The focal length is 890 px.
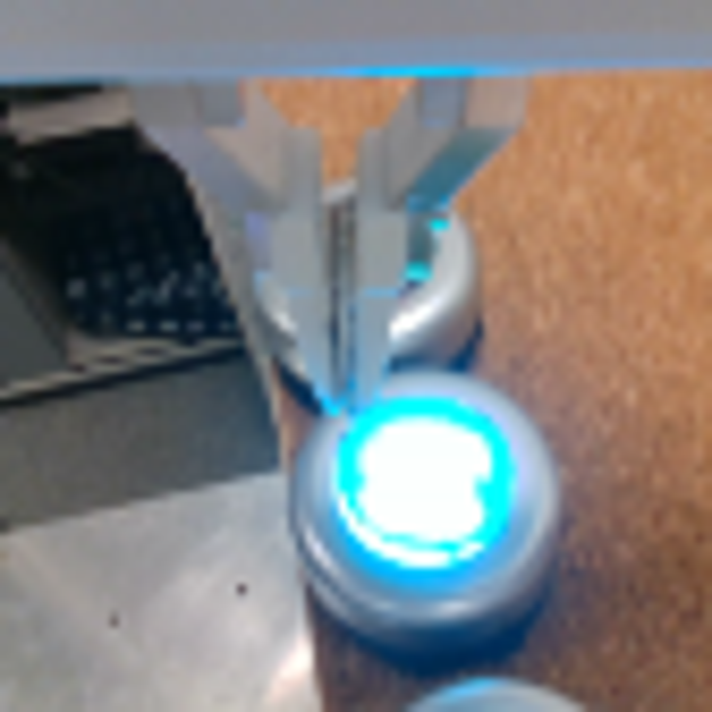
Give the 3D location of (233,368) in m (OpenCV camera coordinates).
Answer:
(-0.267, 0.023, 1.821)

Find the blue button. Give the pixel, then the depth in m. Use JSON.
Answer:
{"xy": [411, 478], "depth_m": 0.212}

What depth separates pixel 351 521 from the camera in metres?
0.21

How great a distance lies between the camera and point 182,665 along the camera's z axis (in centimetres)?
66.9

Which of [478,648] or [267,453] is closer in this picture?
[478,648]

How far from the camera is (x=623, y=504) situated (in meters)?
0.25

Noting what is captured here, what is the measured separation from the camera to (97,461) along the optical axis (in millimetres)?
1739

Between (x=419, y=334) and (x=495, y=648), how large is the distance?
0.277ft

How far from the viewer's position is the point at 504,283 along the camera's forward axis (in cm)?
29.1

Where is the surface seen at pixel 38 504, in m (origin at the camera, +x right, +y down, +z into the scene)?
(-0.617, 0.279, 1.703)

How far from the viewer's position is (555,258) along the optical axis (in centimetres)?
29.4

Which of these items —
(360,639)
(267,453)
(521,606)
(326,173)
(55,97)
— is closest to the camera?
(521,606)

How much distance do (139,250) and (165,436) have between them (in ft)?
1.26

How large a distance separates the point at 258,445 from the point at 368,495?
5.004 feet

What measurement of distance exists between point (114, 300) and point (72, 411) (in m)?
0.25

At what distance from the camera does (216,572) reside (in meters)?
0.71

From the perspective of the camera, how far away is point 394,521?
207 millimetres

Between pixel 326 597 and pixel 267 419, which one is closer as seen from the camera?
pixel 326 597
